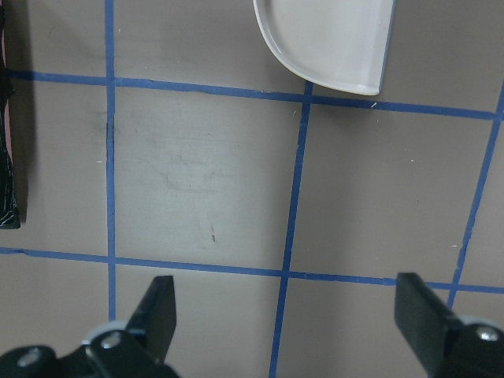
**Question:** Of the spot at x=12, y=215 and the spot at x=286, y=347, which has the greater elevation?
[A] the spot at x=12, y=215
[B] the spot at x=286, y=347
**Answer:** A

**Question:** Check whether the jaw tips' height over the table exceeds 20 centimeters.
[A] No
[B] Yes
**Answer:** B

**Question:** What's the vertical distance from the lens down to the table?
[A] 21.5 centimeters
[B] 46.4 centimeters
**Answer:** B

